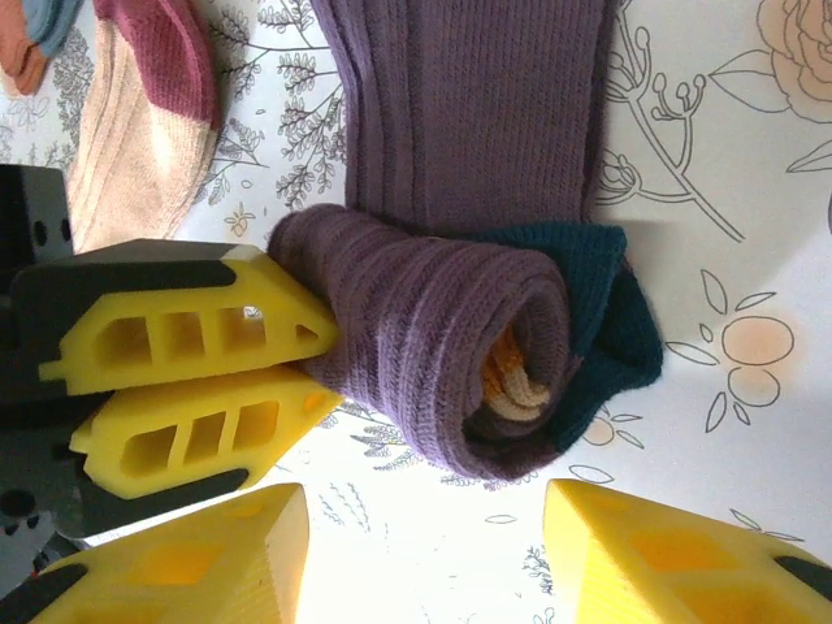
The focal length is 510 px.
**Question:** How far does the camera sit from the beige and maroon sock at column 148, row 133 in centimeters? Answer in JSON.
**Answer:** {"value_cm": 20.8}

